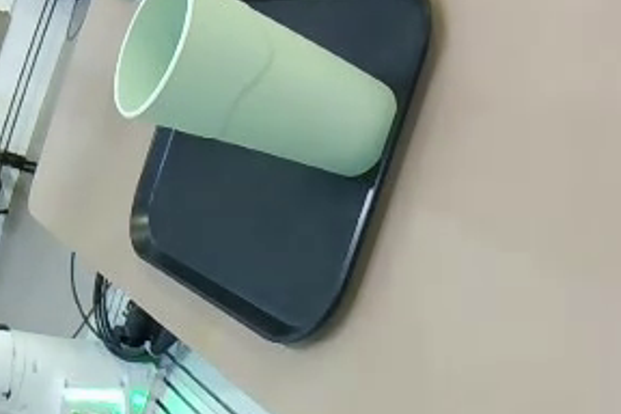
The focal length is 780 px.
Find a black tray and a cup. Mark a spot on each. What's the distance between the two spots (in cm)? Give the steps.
Black tray: at (259, 231), depth: about 57.8 cm
Cup: at (212, 70), depth: about 39.3 cm
Difference across the image: about 7.4 cm
Depth difference = 57.8 - 39.3 = 18.5 cm
Straight-line distance = sqrt(difference across the image^2 + depth difference^2) = sqrt(7.4^2 + 18.5^2) = 19.9 cm
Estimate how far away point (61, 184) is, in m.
0.992
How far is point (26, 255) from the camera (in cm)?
387.7
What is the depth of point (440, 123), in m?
0.437
